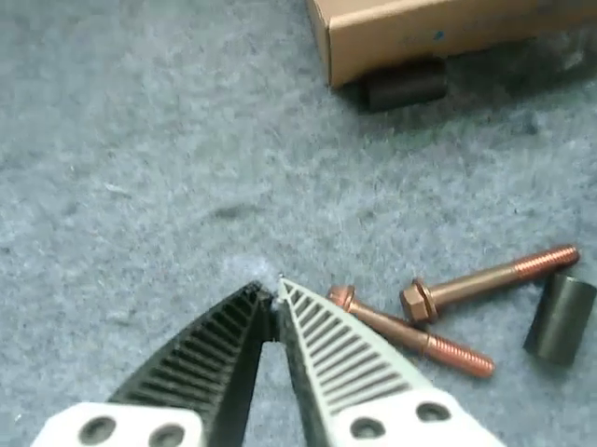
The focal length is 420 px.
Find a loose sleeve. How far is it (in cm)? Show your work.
Position in the image: (560, 319)
Opposite edges: (545, 361), (575, 278)
Size in pixels = sqrt((575 - 545)**2 + (361 - 278)**2) = 88 px
Actual size ~ 3.5 cm
Distance = focal length * actual size / size in pixels = 420 * 3.5 / 88 = 16.7 cm
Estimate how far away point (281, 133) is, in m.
0.201
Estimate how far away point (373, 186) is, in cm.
19.3
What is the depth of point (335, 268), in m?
0.190
